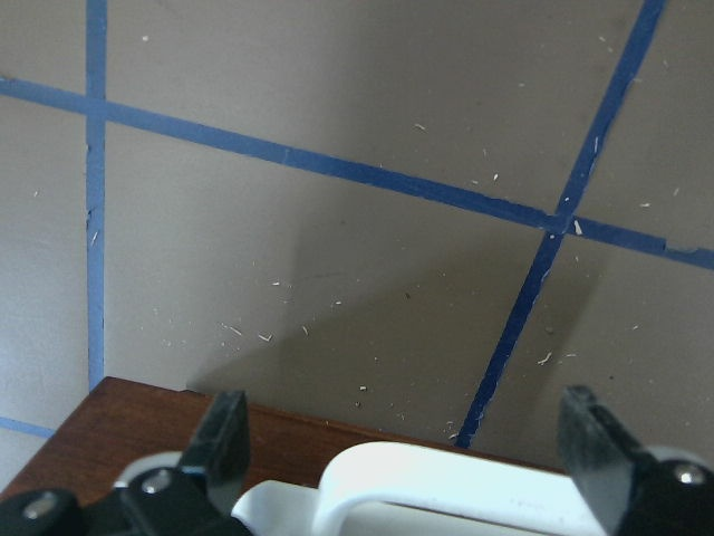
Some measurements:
Camera-to-surface at column 198, row 267 range?

29.2 centimeters

Camera-to-surface at column 491, row 245 range?

26.9 centimeters

Camera-to-surface at column 501, row 199 range?

25.8 centimeters

Camera-to-surface at column 524, row 314 range?

28.4 centimeters

Camera-to-surface at column 693, row 40 range?

22.0 centimeters

Camera-to-surface at column 489, row 283 range?

27.8 centimeters

distance camera the surface at column 179, row 58

24.5 centimeters

Between the surface at column 524, row 314 and the surface at column 491, row 245, what's the distance?

4.6 centimeters

